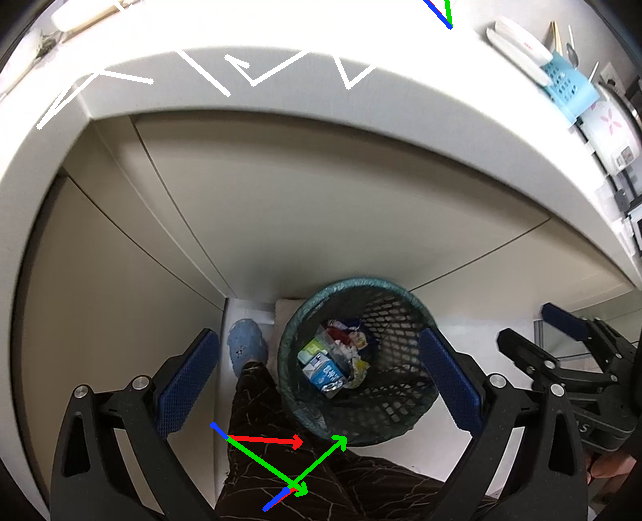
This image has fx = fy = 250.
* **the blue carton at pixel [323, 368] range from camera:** 505 millimetres
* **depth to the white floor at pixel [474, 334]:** 947 millimetres
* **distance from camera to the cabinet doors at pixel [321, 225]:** 258 millimetres
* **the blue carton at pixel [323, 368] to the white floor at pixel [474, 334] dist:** 834 millimetres
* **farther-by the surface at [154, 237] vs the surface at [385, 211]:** 42 millimetres
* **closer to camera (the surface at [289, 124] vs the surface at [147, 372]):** The surface at [289, 124]
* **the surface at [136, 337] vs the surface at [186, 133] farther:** The surface at [136, 337]
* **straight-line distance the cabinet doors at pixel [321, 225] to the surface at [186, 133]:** 160 millimetres
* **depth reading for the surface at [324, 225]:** 257 millimetres
